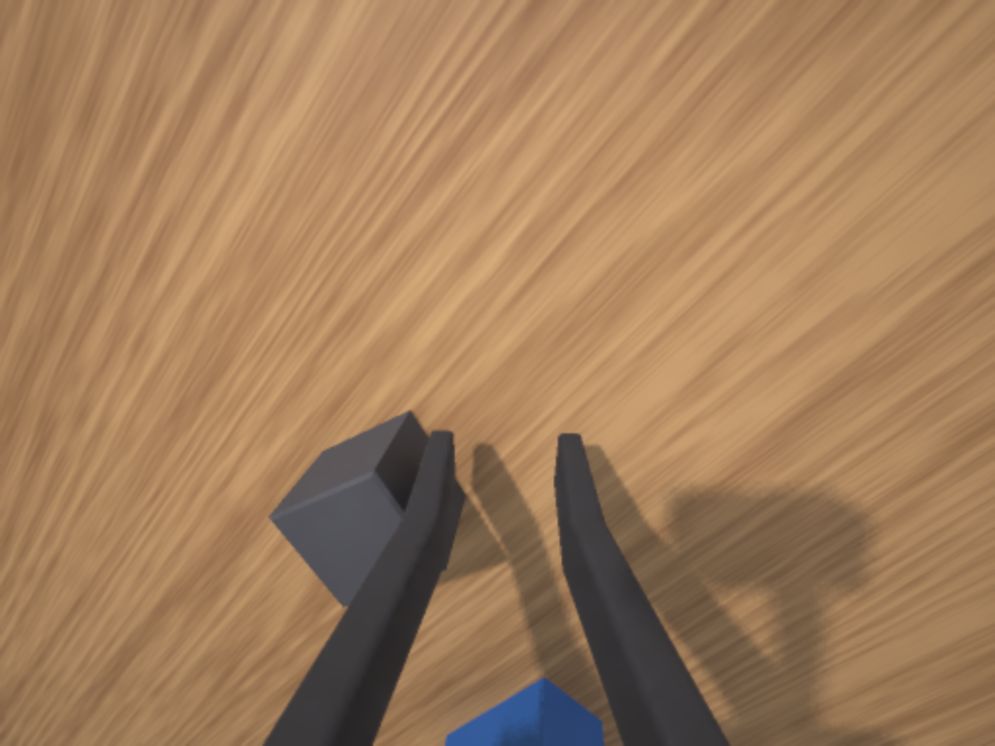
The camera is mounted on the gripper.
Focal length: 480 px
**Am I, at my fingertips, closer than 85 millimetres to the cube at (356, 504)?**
Yes.

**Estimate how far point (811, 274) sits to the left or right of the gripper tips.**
78 millimetres right.

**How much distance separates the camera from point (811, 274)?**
Approx. 123 millimetres.

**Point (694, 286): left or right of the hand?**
Right.

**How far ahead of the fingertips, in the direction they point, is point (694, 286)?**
Approx. 22 millimetres.

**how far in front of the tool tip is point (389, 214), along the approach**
Approx. 31 millimetres.

